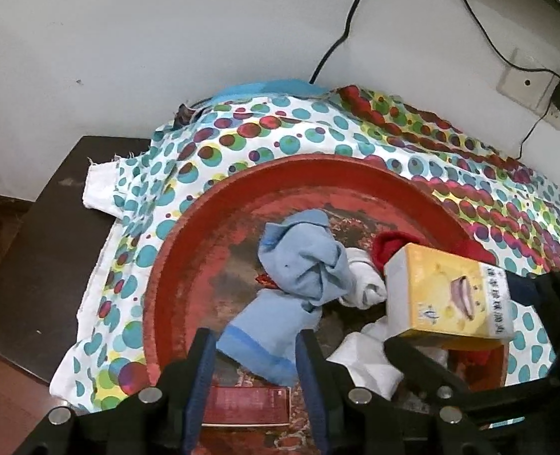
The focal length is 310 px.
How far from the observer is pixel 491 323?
0.144m

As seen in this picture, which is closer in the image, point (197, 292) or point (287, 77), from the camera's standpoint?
point (197, 292)

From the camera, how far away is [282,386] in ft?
0.670

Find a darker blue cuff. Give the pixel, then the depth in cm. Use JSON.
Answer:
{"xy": [245, 349], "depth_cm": 20.5}

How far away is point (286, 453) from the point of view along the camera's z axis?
0.609 feet

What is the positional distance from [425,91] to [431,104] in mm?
25

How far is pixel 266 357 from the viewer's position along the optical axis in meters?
0.202

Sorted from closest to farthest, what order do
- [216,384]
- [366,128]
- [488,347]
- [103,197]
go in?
[488,347] → [216,384] → [366,128] → [103,197]

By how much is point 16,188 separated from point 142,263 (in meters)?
1.020

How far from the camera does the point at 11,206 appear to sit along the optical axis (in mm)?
911

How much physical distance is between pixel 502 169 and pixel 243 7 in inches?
19.19

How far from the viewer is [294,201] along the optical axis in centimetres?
32.4

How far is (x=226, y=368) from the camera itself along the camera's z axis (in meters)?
0.220

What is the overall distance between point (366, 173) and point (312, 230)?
135 millimetres

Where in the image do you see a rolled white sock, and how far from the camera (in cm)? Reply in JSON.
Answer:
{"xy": [364, 279], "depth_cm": 21.9}

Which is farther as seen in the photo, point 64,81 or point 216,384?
point 64,81

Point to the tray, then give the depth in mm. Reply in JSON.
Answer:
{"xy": [169, 289], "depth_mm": 237}

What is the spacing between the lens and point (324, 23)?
0.361m

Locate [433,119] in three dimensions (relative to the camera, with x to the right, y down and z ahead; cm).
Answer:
(25.3, -18.1, 43.9)

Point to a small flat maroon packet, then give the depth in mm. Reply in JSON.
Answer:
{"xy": [244, 404], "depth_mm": 180}

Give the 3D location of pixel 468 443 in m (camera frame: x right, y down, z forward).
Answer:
(0.048, 0.050, 0.050)
